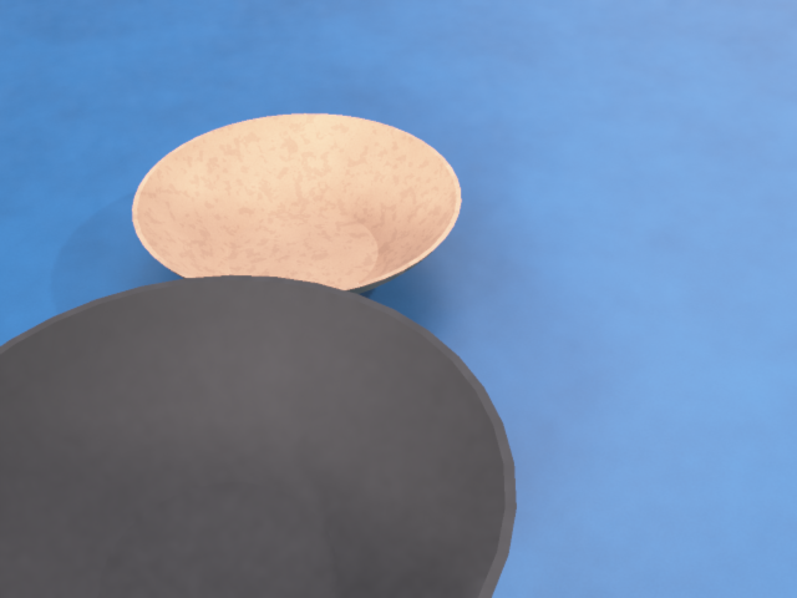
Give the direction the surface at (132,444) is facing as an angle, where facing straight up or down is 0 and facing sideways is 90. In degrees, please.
39

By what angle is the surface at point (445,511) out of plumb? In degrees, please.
38

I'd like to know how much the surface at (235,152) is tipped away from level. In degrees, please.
46

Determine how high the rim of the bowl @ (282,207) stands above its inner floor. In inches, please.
1.2

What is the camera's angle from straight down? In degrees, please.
50

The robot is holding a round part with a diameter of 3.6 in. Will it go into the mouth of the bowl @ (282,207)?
yes

